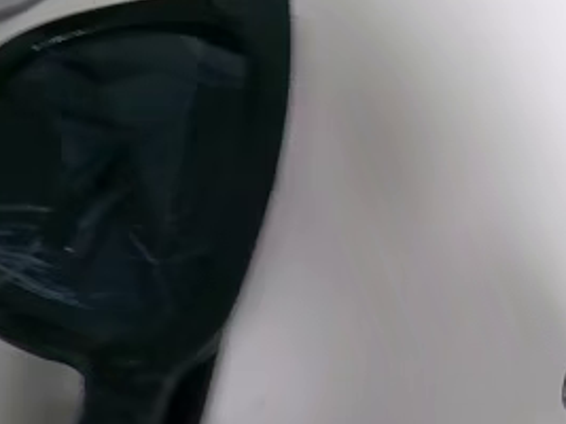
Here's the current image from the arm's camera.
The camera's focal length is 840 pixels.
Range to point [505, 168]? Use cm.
Maybe 15.9 cm.
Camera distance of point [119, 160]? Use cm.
Its depth is about 12.3 cm.
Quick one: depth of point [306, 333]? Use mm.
I'd say 136 mm.
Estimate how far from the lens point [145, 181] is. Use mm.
Roughly 122 mm from the viewpoint.
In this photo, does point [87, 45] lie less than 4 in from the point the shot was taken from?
No.
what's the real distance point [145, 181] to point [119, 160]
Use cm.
Just about 0.5 cm.
